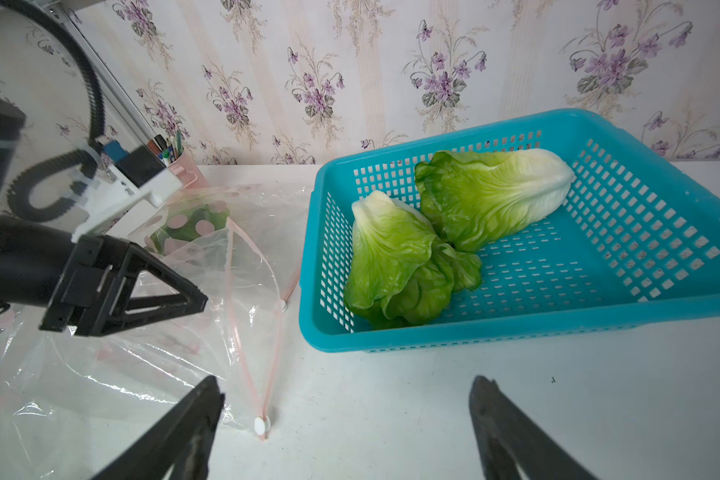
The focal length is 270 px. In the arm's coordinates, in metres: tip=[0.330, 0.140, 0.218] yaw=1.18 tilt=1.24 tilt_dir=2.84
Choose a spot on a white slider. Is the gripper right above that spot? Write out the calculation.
White slider: at (262, 424)
Going straight down, the gripper lands at: (400, 469)
Gap right in the image ≈ -0.143 m
Gap up in the image ≈ 0.037 m
Image right, in the arm's axes = (cos(yaw), sin(yaw)) = (cos(1.18), sin(1.18)) = (0.381, 0.925)
Image up, in the arm's axes = (-sin(yaw), cos(yaw)) = (-0.925, 0.381)
Move = gap right · image right + gap up · image up = -0.143 · (0.381, 0.925) + 0.037 · (-0.925, 0.381) = (-0.089, -0.118) m
Goal = tip + move = (0.330, 0.140) + (-0.089, -0.118) = (0.241, 0.022) m
Length of the move = √((-0.089)² + (-0.118)²) = 0.148 m
Lined up (within 0.02 m)? 0.148 ≥ 0.02, so no
